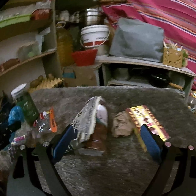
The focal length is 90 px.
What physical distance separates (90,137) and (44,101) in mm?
299

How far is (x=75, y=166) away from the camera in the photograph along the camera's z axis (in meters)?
0.14

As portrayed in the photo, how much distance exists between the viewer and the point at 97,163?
5.56 inches

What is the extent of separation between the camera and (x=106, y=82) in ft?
2.55

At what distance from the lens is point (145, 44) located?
0.54 m

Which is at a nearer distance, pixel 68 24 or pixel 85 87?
pixel 85 87

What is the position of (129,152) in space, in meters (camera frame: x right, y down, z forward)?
(0.058, 0.106, 0.150)

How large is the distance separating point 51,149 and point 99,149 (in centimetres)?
8.8

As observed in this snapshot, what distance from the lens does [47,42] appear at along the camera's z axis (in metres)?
0.63

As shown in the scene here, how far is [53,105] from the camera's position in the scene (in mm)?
319

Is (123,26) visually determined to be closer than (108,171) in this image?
No

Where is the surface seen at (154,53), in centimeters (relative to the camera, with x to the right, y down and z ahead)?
(41.0, -33.1, 54.0)

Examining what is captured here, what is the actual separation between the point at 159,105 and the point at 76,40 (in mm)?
1043

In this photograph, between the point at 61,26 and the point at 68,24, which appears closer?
the point at 61,26

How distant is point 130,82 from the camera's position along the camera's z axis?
75.4 cm

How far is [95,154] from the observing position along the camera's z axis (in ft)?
0.47

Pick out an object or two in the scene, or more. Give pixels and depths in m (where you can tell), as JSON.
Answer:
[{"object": "small brown jar", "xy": [98, 132], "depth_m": 0.158}, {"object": "yellow-red flat box", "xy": [148, 120], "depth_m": 0.184}, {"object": "crumpled paper wad", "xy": [121, 125], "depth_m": 0.171}, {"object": "grey packet", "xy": [86, 117]}]

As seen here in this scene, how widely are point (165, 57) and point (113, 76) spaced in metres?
0.48
